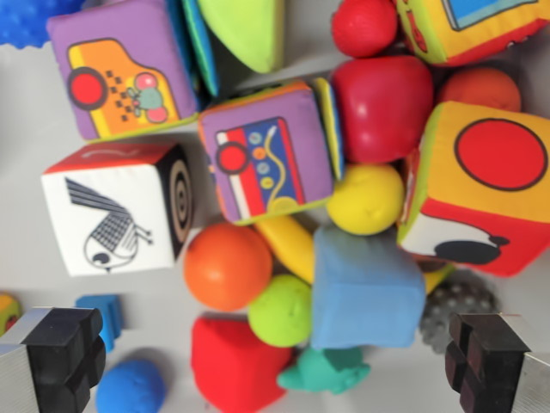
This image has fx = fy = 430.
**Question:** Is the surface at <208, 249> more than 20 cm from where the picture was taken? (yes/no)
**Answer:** yes

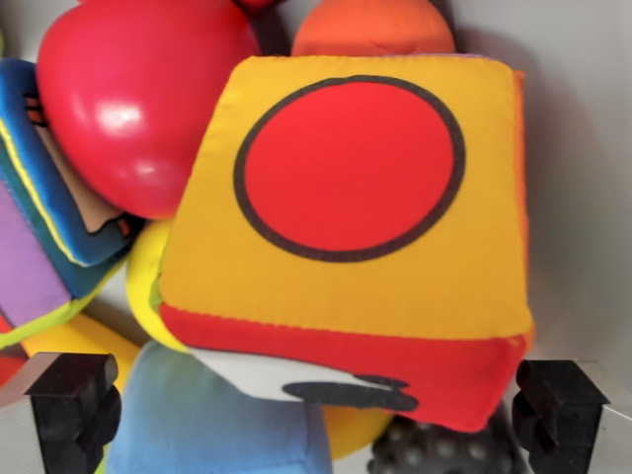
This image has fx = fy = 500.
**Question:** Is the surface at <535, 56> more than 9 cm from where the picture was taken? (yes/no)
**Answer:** yes

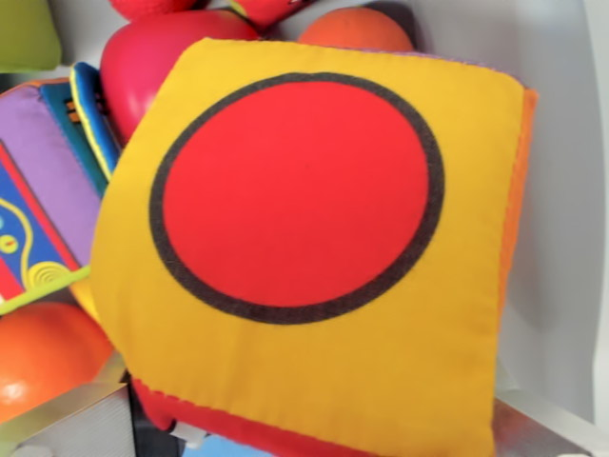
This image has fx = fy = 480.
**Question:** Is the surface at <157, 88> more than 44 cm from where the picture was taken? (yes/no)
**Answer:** no

